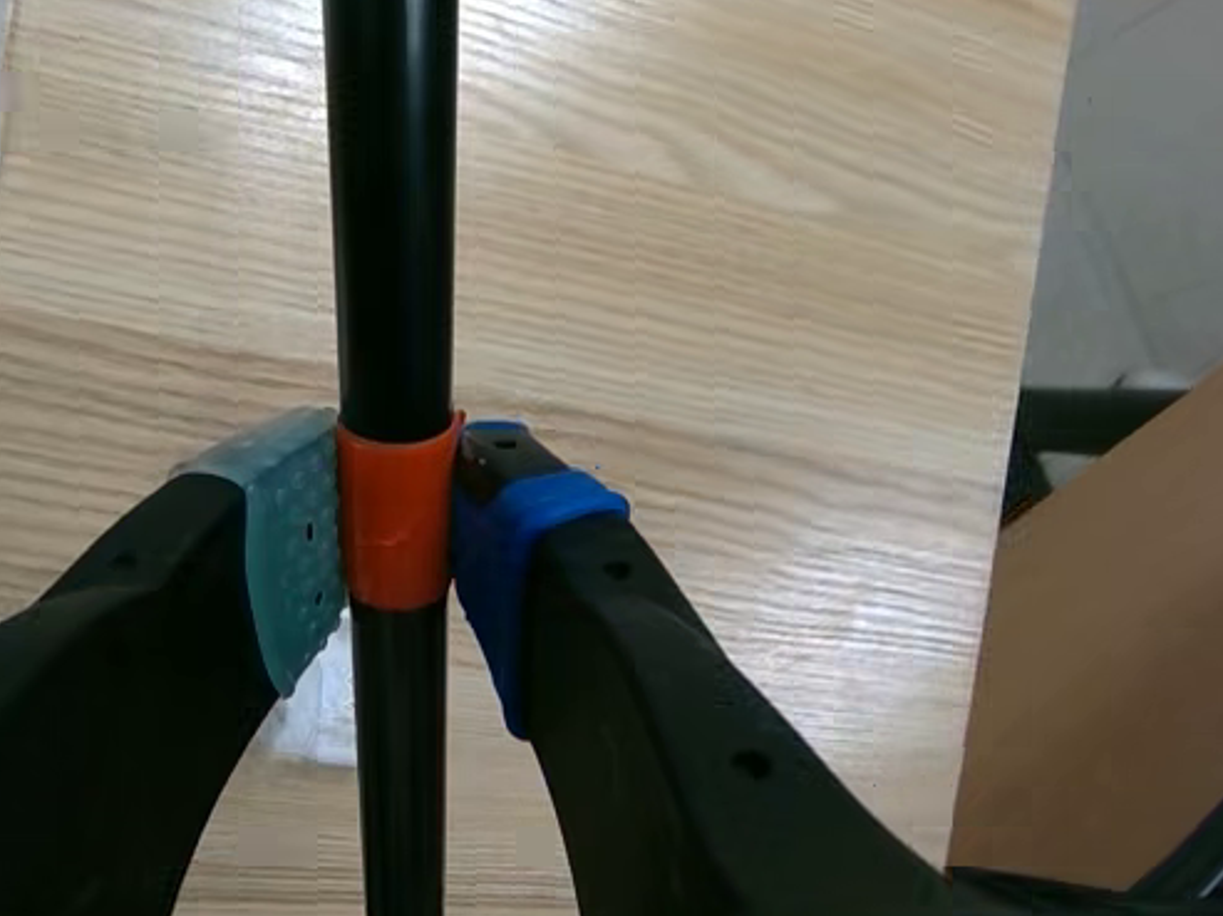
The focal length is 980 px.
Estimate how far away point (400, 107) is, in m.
0.094
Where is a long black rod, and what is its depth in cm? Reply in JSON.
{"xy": [390, 132], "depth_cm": 9.5}
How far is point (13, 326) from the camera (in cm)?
25.5
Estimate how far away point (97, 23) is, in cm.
25.7
